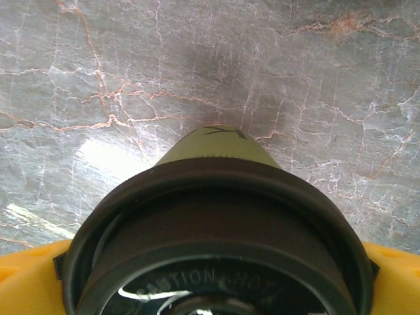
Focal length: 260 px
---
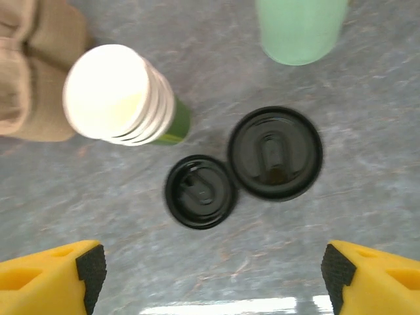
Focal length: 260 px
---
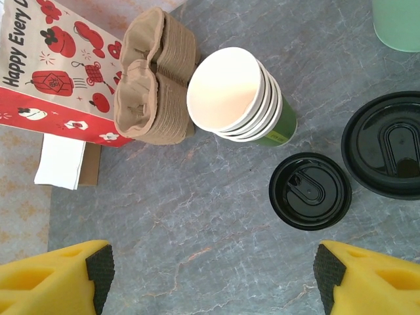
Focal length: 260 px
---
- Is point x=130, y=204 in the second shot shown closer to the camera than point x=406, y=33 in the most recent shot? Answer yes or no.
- no
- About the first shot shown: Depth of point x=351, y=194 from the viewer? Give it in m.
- ~0.182m
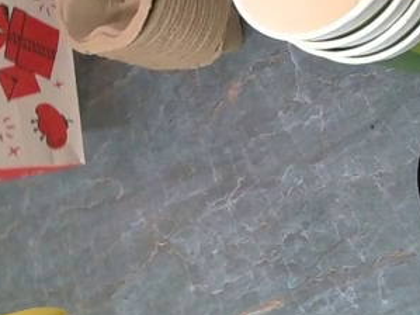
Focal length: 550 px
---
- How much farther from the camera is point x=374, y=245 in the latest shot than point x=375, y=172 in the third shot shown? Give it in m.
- 0.159m
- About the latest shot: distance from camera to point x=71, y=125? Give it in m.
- ~0.492m
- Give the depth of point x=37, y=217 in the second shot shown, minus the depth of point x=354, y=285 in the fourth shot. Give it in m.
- 0.069m
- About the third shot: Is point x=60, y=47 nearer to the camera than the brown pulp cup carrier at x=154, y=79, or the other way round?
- the brown pulp cup carrier at x=154, y=79
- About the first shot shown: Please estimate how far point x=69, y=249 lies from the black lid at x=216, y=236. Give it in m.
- ~0.044m
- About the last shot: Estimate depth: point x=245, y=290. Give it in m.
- ~0.430m
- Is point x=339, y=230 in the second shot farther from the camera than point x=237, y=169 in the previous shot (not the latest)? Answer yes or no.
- no
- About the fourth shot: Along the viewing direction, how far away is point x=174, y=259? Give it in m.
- ~0.482m
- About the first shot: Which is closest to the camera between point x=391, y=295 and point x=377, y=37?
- point x=391, y=295
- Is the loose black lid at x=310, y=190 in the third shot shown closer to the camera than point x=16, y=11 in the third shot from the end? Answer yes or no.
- yes
